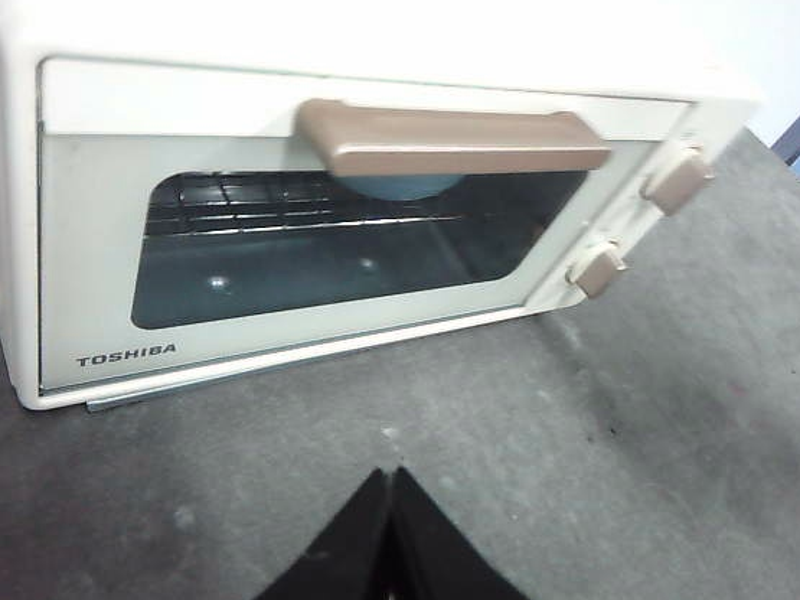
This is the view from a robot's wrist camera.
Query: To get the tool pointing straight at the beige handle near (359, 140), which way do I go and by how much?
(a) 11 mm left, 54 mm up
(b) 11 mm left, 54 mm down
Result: a
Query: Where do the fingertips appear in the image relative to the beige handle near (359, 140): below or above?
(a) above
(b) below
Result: b
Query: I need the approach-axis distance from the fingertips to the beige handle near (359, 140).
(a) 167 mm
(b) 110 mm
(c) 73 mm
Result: b
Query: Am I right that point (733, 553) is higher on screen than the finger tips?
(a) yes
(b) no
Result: b
